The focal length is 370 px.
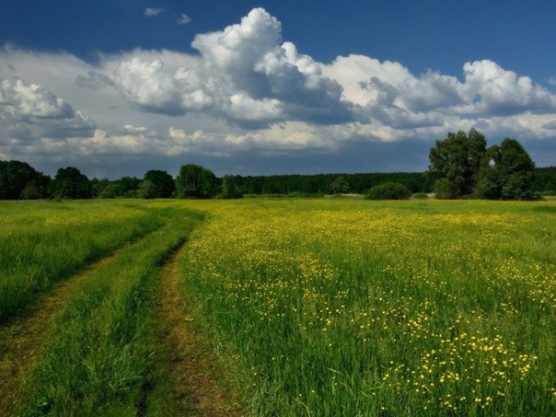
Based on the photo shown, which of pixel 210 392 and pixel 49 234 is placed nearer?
pixel 210 392

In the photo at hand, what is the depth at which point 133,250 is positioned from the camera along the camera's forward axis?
1605 centimetres

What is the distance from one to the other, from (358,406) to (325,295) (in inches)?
147

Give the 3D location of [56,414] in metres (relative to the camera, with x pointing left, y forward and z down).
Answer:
(2.80, 4.62, 2.61)

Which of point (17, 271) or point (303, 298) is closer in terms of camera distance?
point (303, 298)

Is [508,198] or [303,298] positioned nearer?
[303,298]

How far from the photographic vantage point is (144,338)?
7.06 metres

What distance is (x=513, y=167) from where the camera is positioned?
75.3m

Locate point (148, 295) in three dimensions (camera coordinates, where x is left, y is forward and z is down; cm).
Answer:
(349, 985, 234)

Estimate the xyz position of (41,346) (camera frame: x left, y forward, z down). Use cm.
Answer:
(430, 665, 252)

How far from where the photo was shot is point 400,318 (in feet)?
22.5

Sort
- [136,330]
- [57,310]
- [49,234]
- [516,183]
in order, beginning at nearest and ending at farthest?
[136,330]
[57,310]
[49,234]
[516,183]

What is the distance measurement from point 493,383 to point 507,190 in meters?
83.1

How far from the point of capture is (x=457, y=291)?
8327 mm

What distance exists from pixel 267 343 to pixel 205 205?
42.8 m

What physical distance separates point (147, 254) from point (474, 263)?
1202 centimetres

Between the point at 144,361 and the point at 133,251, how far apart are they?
10509 millimetres

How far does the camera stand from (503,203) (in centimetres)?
4759

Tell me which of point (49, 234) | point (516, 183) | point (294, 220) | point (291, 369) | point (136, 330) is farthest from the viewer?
point (516, 183)

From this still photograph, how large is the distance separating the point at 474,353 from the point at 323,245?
942 cm

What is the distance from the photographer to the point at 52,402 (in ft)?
16.3

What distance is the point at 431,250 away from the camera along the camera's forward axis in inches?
508

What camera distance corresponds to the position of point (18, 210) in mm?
36749
